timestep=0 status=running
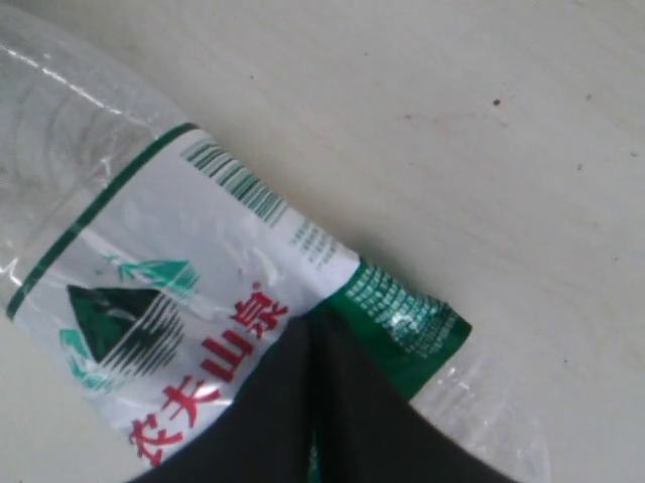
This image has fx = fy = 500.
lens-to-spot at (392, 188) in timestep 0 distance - 0.117 m
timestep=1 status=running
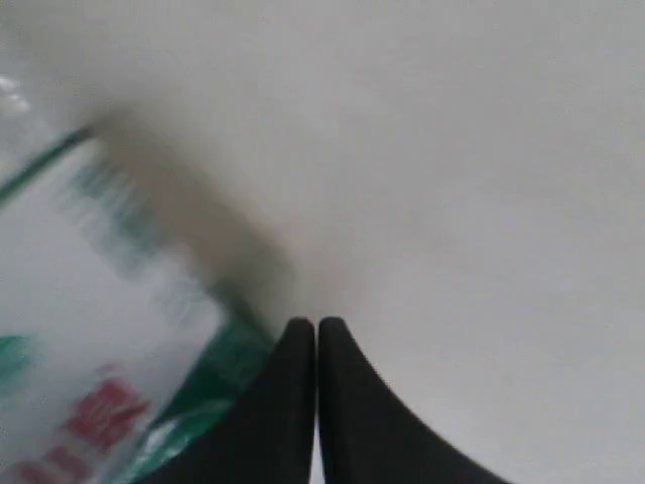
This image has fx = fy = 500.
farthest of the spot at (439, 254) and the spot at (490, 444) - the spot at (490, 444)
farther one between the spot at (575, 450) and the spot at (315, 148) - the spot at (575, 450)
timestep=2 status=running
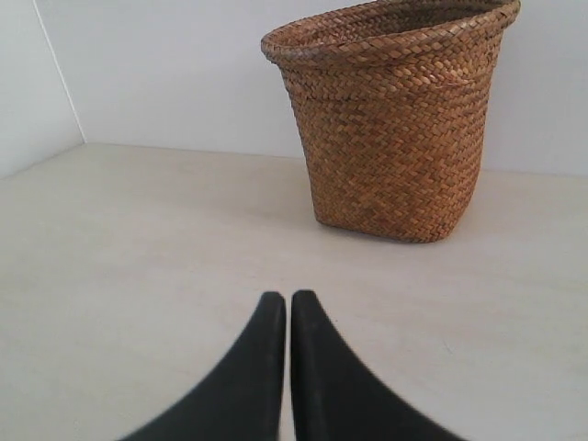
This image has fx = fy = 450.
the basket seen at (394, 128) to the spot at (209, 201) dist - 0.359 m
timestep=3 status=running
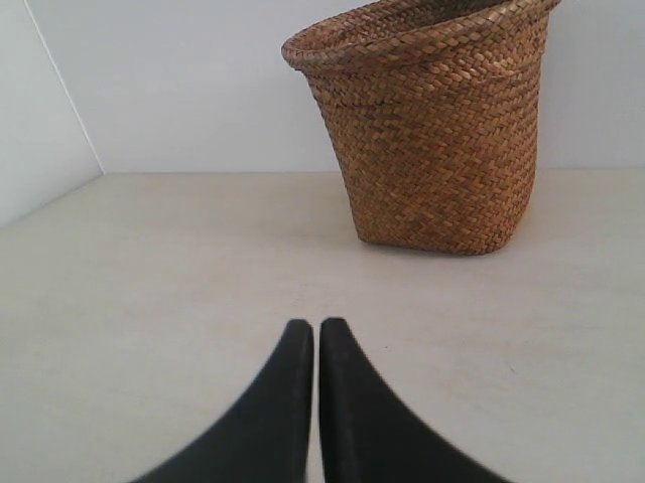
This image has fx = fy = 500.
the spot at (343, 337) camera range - 0.105 m
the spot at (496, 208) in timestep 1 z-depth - 0.090 m
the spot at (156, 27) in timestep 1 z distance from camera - 0.084 m
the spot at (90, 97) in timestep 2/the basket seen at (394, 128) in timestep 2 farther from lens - the spot at (90, 97) in timestep 2
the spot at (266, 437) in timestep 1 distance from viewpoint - 0.069 m
